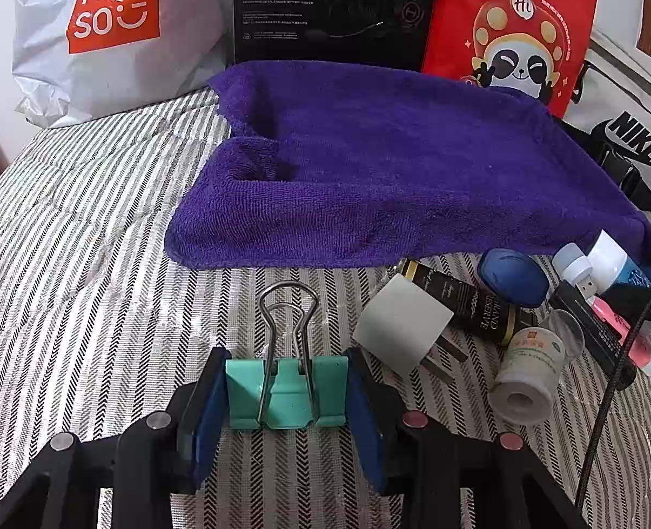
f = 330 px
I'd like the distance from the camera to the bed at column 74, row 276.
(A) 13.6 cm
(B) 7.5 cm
A

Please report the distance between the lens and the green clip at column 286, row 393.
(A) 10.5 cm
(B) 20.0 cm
A

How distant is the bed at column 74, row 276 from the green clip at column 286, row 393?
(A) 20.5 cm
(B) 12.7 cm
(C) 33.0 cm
B

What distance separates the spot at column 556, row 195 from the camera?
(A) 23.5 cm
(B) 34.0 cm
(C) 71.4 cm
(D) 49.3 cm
A

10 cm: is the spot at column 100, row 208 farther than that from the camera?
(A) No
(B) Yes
B

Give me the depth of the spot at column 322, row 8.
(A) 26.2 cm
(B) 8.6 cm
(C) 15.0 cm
A

